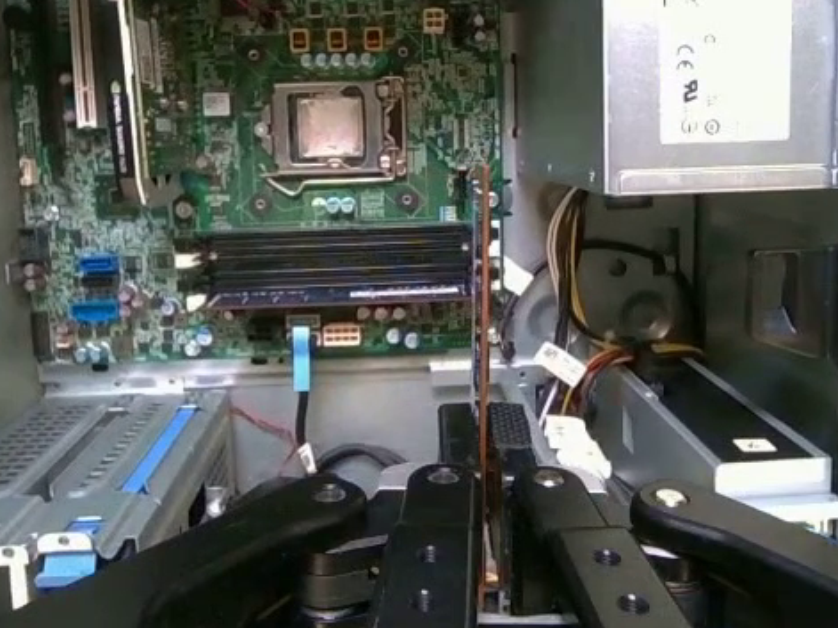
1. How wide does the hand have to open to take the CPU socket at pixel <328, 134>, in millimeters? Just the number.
51
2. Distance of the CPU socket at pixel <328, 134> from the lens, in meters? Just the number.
0.35
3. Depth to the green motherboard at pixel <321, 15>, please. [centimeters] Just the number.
35
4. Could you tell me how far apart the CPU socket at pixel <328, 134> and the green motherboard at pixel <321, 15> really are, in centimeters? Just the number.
6
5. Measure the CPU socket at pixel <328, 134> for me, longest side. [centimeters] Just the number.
7
